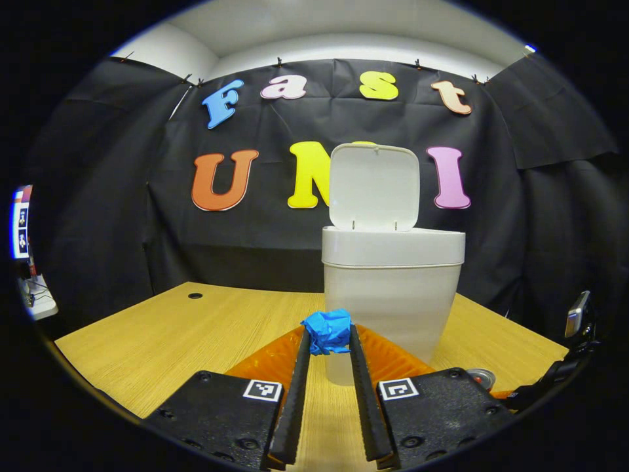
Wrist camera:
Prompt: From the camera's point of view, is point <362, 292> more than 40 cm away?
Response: no

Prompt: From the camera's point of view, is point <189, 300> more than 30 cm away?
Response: yes

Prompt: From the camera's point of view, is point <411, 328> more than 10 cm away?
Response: yes

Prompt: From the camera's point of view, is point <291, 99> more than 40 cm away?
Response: yes

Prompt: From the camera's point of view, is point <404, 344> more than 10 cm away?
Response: yes

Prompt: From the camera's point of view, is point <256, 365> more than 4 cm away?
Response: yes

